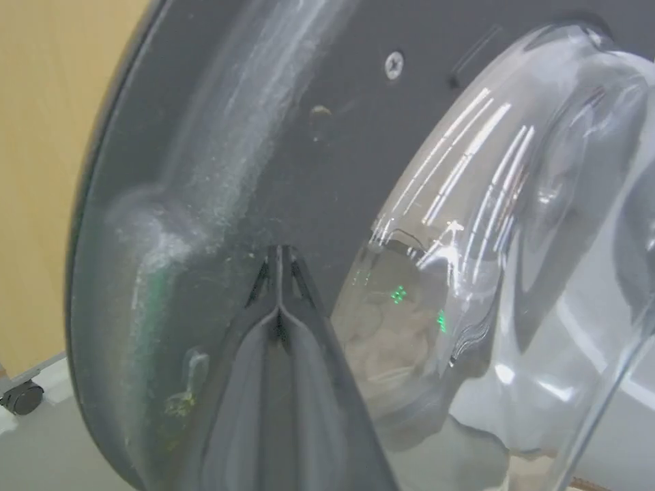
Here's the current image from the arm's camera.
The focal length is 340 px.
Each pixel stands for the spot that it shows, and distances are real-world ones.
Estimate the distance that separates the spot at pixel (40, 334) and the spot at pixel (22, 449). 21.7 centimetres
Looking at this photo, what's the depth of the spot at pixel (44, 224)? 50.0 centimetres
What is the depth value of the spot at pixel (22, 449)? 54.6 centimetres
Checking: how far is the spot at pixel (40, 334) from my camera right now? 58.2 centimetres
